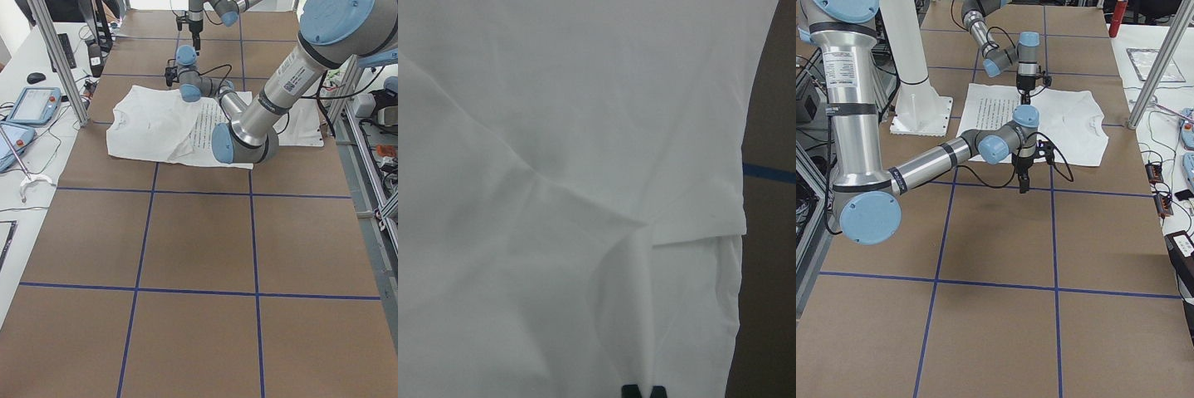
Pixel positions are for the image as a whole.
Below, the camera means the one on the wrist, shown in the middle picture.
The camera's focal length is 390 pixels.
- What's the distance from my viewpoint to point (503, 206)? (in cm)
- The z-distance from the camera to point (503, 206) is 22.5cm.
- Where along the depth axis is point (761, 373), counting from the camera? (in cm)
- Point (761, 373) is at a depth of 33.9cm.
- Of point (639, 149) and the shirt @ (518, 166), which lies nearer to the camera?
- Looking at point (639, 149) and the shirt @ (518, 166), what sits nearer the lens is the shirt @ (518, 166).
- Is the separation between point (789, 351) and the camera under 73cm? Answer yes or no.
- Yes.
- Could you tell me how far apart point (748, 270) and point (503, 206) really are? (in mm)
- Measured point to point, point (748, 270) and point (503, 206) are 217mm apart.
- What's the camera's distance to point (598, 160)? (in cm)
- The estimated depth of point (598, 160) from the camera is 25.0cm.
